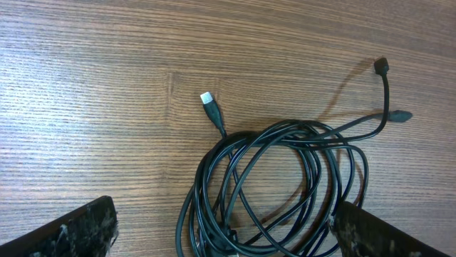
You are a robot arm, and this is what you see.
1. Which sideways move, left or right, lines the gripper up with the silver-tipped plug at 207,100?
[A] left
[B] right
[A]
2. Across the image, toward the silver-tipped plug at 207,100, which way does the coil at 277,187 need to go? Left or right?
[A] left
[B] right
[A]
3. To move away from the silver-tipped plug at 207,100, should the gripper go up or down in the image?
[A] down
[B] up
[A]
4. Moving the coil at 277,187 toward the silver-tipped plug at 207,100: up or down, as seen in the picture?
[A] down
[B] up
[B]
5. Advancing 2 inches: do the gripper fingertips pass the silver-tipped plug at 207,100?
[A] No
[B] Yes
[A]
